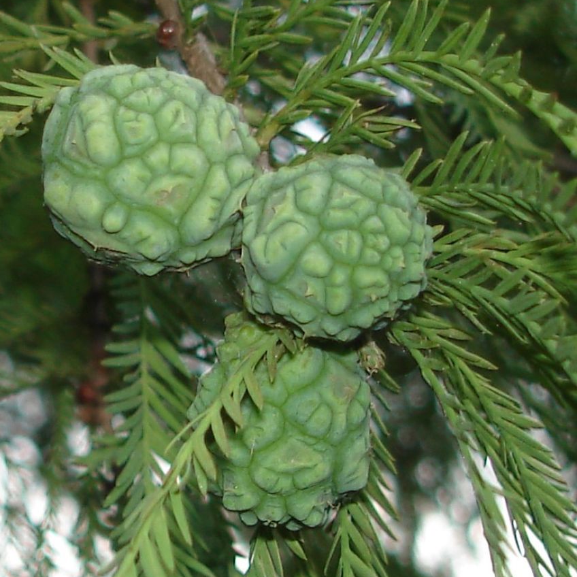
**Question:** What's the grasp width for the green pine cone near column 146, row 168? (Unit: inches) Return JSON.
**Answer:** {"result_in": 1.0}

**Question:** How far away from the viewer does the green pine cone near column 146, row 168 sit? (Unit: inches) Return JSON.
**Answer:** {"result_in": 6.1}

